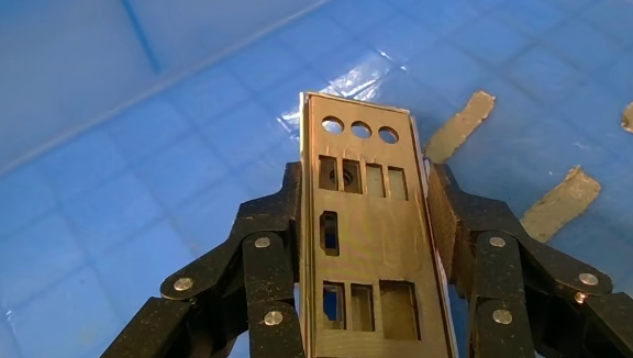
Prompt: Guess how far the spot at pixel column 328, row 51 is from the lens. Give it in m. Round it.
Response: Around 0.28 m.

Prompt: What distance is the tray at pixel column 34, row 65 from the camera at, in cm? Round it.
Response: Roughly 23 cm.

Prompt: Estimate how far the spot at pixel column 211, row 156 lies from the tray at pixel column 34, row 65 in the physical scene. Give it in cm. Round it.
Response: approx 9 cm

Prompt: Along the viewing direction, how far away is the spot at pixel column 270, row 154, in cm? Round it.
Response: I'd say 24 cm.

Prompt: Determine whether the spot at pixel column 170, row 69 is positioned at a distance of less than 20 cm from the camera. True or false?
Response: false

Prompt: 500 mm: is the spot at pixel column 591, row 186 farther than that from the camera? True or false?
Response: false

